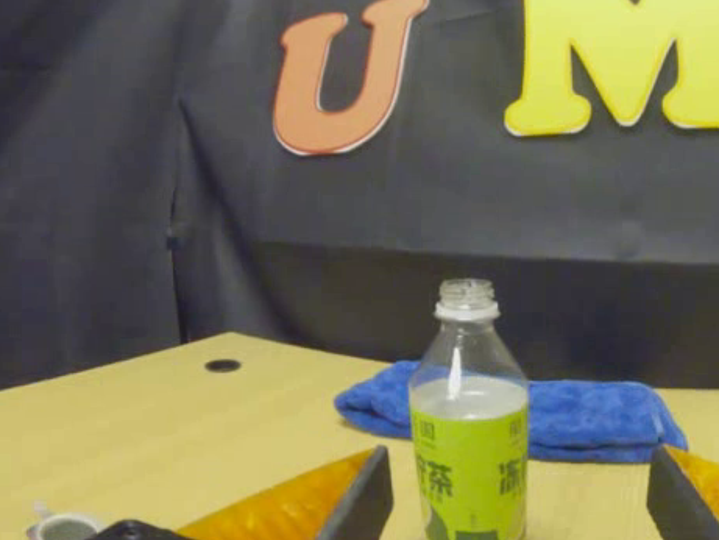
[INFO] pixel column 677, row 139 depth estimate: 46.6 centimetres
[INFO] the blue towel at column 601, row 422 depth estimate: 40.7 centimetres
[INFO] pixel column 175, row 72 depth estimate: 111.7 centimetres
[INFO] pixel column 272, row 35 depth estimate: 95.8 centimetres
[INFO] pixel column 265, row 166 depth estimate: 92.4 centimetres
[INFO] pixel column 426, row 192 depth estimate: 68.9 centimetres
